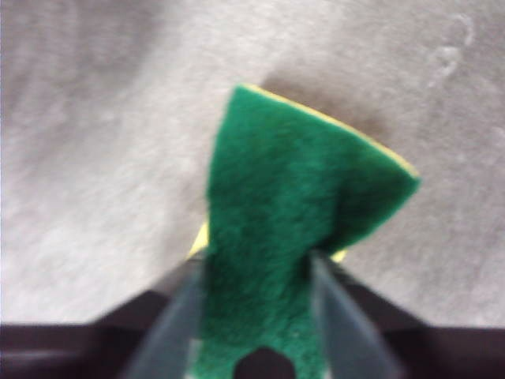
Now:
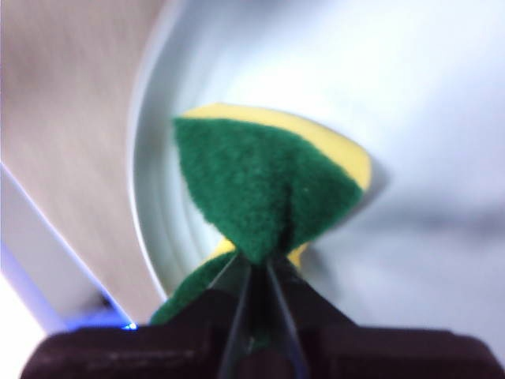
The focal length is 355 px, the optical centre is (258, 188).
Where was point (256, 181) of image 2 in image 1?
moved
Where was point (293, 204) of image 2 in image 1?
moved
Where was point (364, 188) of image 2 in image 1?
moved
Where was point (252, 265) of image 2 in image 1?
on the gripper
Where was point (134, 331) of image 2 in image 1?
on the gripper
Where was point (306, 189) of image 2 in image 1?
moved
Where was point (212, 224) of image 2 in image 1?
moved
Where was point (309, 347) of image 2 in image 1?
on the gripper
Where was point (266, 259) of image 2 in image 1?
on the gripper
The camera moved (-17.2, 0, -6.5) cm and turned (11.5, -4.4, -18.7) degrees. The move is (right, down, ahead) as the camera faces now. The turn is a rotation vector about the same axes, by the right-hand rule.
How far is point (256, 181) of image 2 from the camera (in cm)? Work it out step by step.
Match in image 1: it moved, so can't triangulate
Depth by eye ≈ 14.0 cm
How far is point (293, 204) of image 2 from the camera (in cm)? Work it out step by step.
Match in image 1: it moved, so can't triangulate
Depth by eye ≈ 14.1 cm
